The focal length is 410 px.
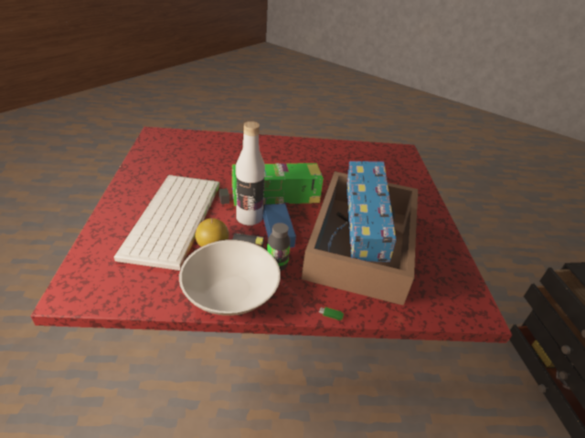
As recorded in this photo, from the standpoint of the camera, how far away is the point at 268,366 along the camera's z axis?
1.514m

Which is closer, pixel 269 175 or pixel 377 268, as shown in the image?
pixel 377 268

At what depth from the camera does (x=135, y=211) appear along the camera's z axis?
93.1 centimetres

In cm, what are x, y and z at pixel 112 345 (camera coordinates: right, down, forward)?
(-67.1, 47.3, 152.9)

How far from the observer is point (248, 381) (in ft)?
4.791

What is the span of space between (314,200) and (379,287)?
1.038 ft

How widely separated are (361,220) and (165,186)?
1.612 ft

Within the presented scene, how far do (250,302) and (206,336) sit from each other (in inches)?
36.98

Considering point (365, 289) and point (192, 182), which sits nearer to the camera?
point (365, 289)

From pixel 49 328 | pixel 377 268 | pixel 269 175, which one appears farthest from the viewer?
pixel 49 328

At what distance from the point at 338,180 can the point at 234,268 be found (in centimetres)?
34.7

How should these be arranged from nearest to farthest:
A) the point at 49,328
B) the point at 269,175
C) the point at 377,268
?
the point at 377,268 → the point at 269,175 → the point at 49,328

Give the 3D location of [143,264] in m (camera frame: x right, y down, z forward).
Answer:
(-0.292, 0.088, 0.800)

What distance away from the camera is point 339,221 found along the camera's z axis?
95.8 cm

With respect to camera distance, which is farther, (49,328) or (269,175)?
(49,328)

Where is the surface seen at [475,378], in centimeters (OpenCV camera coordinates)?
(69.2, 60.2, 154.6)

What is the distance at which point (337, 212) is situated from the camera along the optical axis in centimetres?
98.5

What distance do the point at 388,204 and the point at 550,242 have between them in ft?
6.214

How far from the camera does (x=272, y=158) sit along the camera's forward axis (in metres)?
1.164

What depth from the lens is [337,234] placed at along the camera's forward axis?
919 mm

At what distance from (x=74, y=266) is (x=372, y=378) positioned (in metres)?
1.133

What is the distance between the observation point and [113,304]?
72.4cm

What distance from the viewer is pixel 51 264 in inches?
71.57
